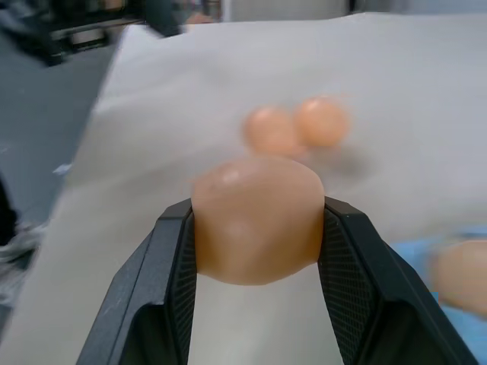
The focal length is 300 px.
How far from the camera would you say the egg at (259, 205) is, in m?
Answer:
approx. 0.082 metres
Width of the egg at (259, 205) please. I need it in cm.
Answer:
approx. 3.5 centimetres
